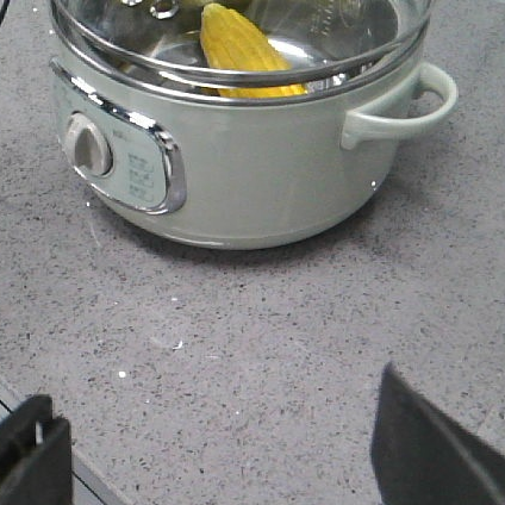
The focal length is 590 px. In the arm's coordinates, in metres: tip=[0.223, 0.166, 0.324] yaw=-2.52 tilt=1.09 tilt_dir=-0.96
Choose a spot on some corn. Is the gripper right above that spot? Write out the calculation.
Corn: at (241, 54)
Spot straight below the gripper: below the picture
Error right in the picture: about 0.021 m
Error up in the picture: about 0.327 m
Picture right, in the arm's axes = (cos(yaw), sin(yaw)) = (cos(-2.52), sin(-2.52)) = (-0.813, -0.582)
Picture up, in the arm's axes = (-sin(yaw), cos(yaw)) = (0.582, -0.813)
Move = error right * picture right + error up * picture up = 0.021 * (-0.813, -0.582) + 0.327 * (0.582, -0.813) = (0.173, -0.278) m
New position = tip + move = (0.223, 0.166) + (0.173, -0.278) = (0.396, -0.112) m
Distance to move = sqrt(0.173^2 + (-0.278)^2) = 0.327 m
Lined up (within 0.02 m)? 0.327 >= 0.02, so no
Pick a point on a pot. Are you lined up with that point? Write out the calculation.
Pot: at (235, 156)
Spot straight below the gripper: below the picture
Error right in the picture: about 0.013 m
Error up in the picture: about 0.210 m
Picture right, in the arm's axes = (cos(yaw), sin(yaw)) = (cos(-2.52), sin(-2.52)) = (-0.813, -0.582)
Picture up, in the arm's axes = (-sin(yaw), cos(yaw)) = (0.582, -0.813)
Move = error right * picture right + error up * picture up = 0.013 * (-0.813, -0.582) + 0.210 * (0.582, -0.813) = (0.112, -0.178) m
New position = tip + move = (0.223, 0.166) + (0.112, -0.178) = (0.335, -0.012) m
Distance to move = sqrt(0.112^2 + (-0.178)^2) = 0.210 m
Lined up (within 0.02 m)? 0.210 >= 0.02, so no
